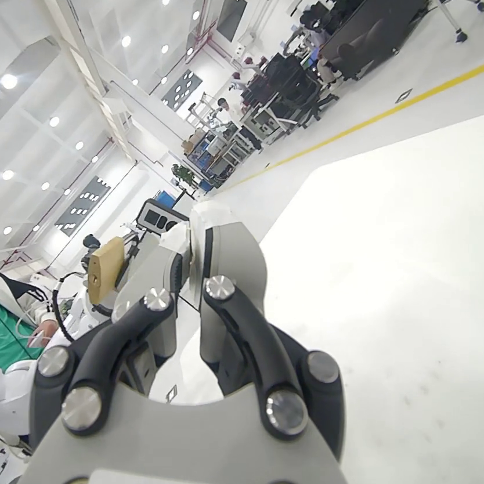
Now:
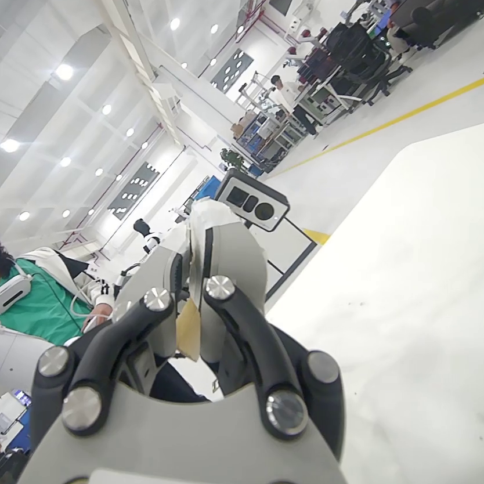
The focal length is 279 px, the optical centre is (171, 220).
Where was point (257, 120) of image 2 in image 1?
[206, 138]
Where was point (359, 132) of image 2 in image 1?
[293, 151]
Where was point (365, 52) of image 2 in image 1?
[299, 81]
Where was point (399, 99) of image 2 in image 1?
[328, 123]
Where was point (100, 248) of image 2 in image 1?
[46, 267]
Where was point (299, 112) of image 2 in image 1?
[243, 132]
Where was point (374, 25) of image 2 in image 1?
[307, 57]
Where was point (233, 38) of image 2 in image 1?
[183, 59]
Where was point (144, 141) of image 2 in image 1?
[95, 155]
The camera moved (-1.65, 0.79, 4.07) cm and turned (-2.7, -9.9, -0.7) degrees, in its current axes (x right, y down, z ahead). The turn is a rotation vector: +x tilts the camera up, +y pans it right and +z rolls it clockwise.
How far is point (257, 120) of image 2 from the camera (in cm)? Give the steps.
Match in image 1: (206, 138)
Lens distortion: small
With the camera's turn undone = (206, 138) rotated by (2.7, 9.9, 0.7) degrees = (259, 121)
Disparity in x = 259 - 257 = 2 px, too small to triangulate
Depth by eye ≈ 623.5 cm
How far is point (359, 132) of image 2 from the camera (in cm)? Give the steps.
Match in image 1: (293, 151)
Lens distortion: too large to triangulate
Depth by eye ≈ 348.4 cm
